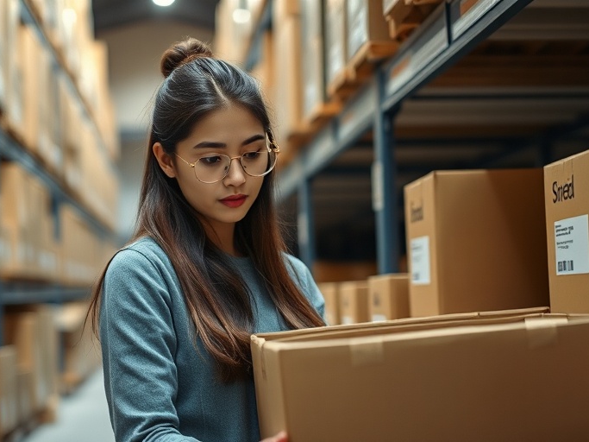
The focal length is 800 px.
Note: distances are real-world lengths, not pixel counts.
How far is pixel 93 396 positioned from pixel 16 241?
3.60 meters

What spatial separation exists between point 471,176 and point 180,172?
809 millimetres

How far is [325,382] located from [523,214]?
1.12 metres

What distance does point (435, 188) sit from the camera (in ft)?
6.98

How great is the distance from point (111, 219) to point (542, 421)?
12355 millimetres

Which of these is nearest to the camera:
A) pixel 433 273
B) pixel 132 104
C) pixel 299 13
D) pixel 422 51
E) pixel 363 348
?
pixel 363 348

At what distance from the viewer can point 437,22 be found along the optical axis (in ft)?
7.85

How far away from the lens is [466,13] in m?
2.13

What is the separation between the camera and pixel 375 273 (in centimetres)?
623

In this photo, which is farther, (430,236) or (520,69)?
(520,69)

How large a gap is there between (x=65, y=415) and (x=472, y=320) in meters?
6.04

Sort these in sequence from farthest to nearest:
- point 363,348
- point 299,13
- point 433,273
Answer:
point 299,13 → point 433,273 → point 363,348

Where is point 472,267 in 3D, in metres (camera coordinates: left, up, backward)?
(-0.47, -0.12, -2.12)

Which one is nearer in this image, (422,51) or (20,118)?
(422,51)

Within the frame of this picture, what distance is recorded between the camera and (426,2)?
2.32 m

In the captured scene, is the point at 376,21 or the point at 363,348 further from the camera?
the point at 376,21

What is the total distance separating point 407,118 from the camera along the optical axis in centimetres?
373

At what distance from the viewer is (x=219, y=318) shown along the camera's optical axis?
165 centimetres

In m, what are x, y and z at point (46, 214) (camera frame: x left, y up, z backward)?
(2.00, 0.05, -6.50)

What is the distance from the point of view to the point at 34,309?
21.0ft

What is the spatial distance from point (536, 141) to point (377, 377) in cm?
319

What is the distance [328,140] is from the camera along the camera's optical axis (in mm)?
4271

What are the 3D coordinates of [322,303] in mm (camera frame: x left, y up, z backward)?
(-75, -216, -2095)
